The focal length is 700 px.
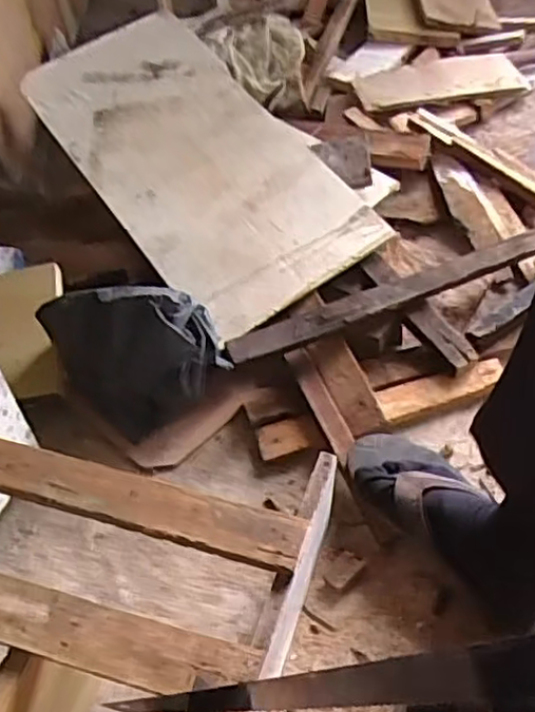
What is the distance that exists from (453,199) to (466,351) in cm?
28.2

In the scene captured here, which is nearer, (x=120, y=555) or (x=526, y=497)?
(x=526, y=497)

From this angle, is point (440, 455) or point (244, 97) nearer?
point (440, 455)

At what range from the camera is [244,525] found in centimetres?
57.6

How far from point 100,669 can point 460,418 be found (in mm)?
496

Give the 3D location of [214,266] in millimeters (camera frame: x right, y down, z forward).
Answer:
(-61, -105, 917)

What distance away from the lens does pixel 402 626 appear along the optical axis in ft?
2.20

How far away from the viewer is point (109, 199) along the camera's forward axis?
100.3cm

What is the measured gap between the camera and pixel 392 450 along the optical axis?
2.468 feet

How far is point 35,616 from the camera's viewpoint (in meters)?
0.53

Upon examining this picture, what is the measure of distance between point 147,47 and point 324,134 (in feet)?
0.92

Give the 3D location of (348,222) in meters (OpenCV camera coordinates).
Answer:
(0.109, -0.165, 0.930)

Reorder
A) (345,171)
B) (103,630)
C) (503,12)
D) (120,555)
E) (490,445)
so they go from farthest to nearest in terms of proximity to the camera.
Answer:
(503,12) > (345,171) > (120,555) > (490,445) > (103,630)

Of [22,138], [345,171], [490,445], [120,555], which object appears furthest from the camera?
[22,138]

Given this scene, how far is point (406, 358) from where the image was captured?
875 mm

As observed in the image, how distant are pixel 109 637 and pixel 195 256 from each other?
52.9 centimetres

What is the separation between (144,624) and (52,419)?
0.41 metres

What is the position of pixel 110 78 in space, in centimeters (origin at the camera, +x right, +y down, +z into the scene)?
(-21.8, -38.7, 111.7)

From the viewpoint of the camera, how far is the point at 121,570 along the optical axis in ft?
2.48

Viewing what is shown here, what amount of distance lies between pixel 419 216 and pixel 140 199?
0.39 meters

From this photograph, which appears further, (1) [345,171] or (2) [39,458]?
(1) [345,171]

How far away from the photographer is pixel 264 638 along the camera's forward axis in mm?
528

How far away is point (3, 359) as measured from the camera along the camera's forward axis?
901 millimetres
